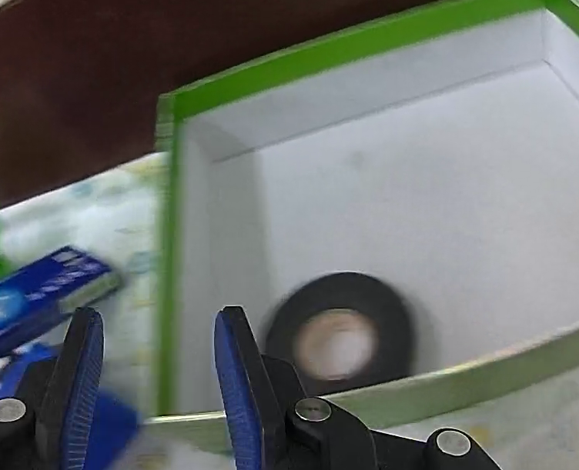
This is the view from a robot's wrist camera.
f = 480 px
Input: Is the point at (62, 401) more in the foreground than the point at (89, 122)?
Output: yes
Input: How far is the point at (316, 302) from where the picture was taken?
Output: 23 centimeters from the camera.
Input: Depth to the point at (413, 461), please.
Output: The depth is 8 centimeters.
Input: I want to know how far the point at (322, 189) is from the camera.
Output: About 29 centimeters from the camera.
Input: What's the distance to the point at (414, 451) from the camera position?
Output: I'd estimate 8 centimeters.
Input: Report the point-to-point distance between the point at (413, 461) and the point at (89, 122).
Output: Estimated: 30 centimeters.
